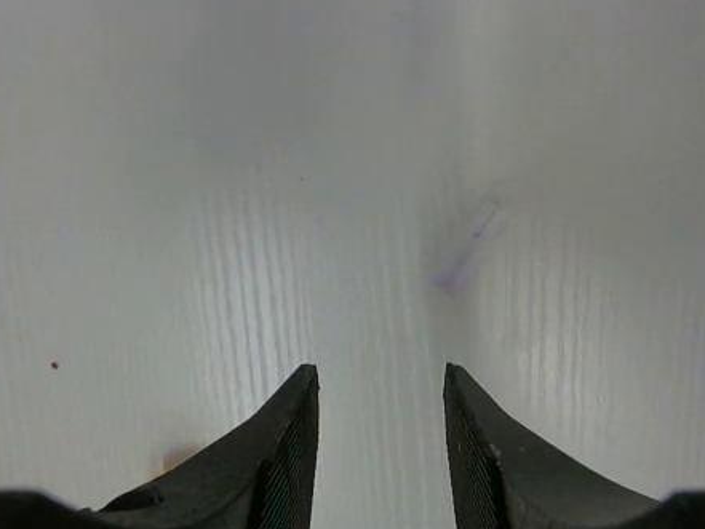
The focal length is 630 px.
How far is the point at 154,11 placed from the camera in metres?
0.213

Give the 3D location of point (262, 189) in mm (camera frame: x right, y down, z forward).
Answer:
(-30, -25, 216)

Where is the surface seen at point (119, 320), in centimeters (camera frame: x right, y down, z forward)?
(-8.4, 2.0, 23.0)

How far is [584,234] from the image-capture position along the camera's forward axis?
203mm

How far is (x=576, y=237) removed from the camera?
203 millimetres

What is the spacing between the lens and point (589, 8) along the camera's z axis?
19.3 centimetres

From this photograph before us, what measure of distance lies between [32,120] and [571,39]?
18.3 centimetres

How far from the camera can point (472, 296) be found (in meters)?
0.211

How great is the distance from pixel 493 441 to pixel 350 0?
0.158 meters

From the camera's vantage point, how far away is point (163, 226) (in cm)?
22.3

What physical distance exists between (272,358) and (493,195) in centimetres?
9.5

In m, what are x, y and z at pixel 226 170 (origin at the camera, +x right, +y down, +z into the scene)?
(-0.043, -0.032, 0.217)

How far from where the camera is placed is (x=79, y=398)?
237mm

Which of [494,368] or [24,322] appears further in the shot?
[24,322]

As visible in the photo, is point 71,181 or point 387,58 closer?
point 387,58

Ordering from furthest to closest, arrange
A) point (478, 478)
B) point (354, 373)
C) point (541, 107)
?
point (354, 373) > point (541, 107) > point (478, 478)

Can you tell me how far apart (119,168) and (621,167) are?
0.169 meters

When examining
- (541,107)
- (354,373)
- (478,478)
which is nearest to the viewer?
(478,478)

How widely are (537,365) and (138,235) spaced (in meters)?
0.147

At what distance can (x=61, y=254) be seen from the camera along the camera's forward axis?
0.230m

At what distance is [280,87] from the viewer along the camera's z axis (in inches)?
8.28

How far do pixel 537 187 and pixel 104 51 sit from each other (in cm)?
15.2

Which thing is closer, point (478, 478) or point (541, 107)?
point (478, 478)
